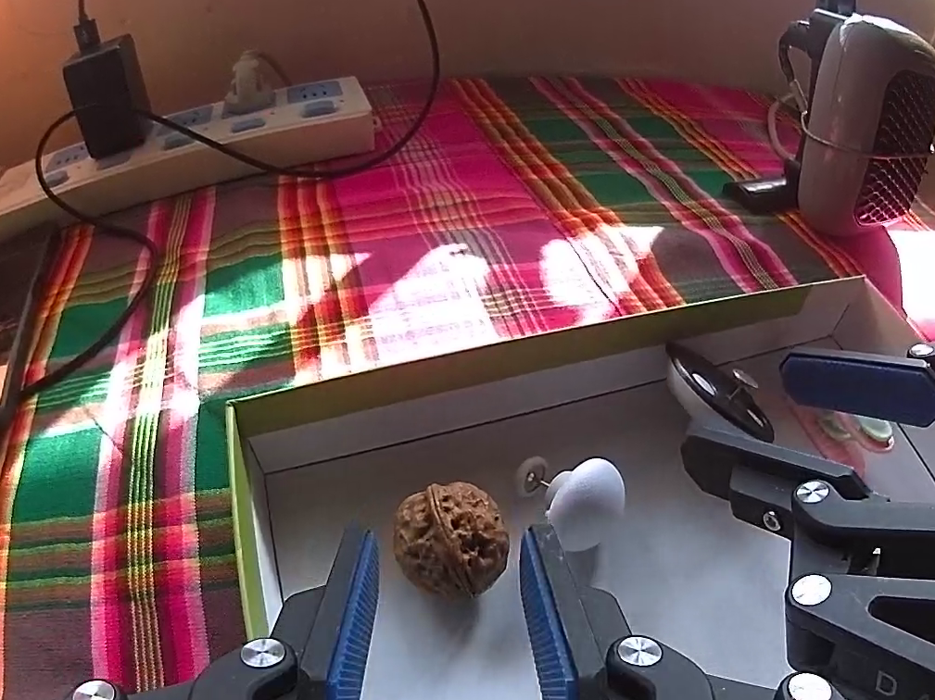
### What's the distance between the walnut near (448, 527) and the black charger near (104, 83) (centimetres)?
30

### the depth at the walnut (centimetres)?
13

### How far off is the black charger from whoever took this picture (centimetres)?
24

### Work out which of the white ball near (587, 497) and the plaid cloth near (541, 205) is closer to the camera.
white ball

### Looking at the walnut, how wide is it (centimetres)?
3

